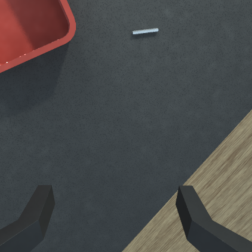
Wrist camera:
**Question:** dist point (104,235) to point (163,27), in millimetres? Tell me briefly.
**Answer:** The distance is about 441 millimetres.

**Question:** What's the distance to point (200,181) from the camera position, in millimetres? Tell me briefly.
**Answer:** 1665 millimetres.

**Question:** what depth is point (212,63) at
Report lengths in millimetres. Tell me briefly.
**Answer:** Somewhere near 369 millimetres.

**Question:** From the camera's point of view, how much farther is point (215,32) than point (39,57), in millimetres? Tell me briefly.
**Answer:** Roughly 61 millimetres farther from the camera.

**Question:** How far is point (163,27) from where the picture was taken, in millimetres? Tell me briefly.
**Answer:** Maybe 319 millimetres.

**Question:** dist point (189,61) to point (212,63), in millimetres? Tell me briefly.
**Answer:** Around 47 millimetres, point to point.

